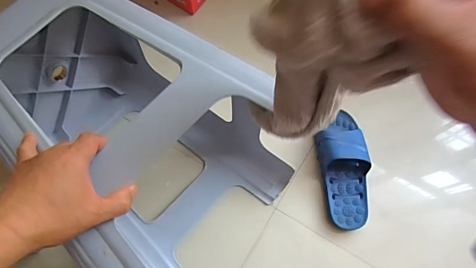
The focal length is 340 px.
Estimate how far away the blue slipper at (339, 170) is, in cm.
71.7
